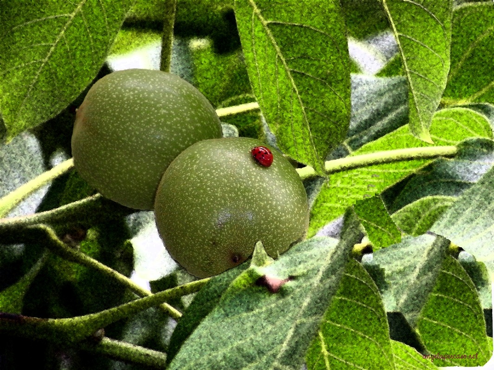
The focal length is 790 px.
Operator: The green walnut at (228,204) width (m)?
Robot: 0.043
Operator: Between the green leaf at (395,171) and the green walnut at (228,204), which is at greater depth?
Robot: green leaf
